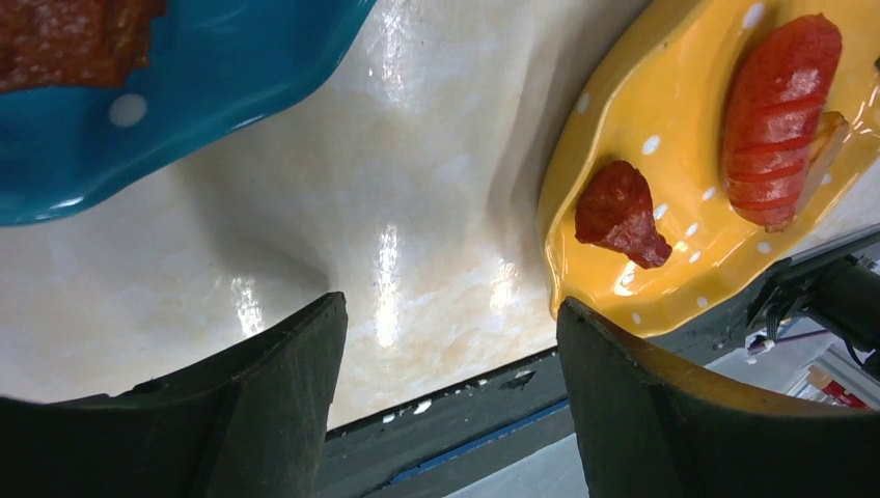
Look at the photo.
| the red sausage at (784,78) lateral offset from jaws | 4.5 in to the right |
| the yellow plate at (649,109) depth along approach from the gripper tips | 2.4 in |
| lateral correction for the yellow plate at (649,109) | 2.9 in to the right |
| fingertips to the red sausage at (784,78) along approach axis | 2.4 in |
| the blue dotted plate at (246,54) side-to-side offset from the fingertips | 1.5 in to the left |
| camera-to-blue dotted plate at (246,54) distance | 3.3 in |
